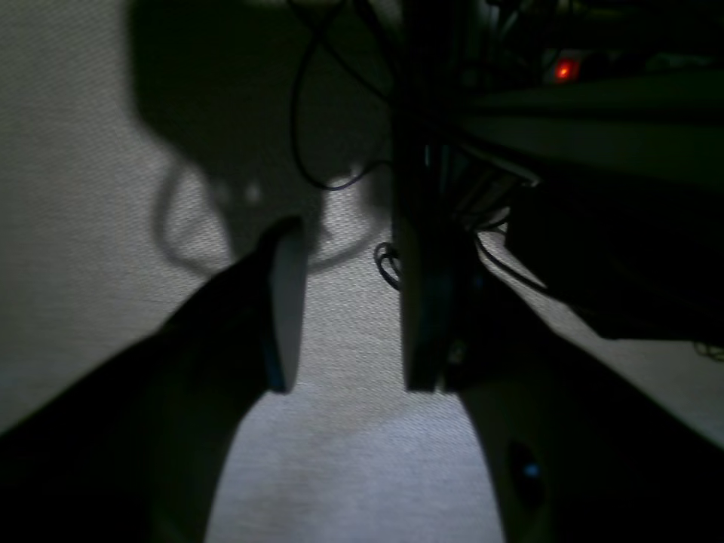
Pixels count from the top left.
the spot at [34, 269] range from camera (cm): 69.8
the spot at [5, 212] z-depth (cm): 66.2
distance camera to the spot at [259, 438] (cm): 85.8
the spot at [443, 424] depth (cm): 83.8
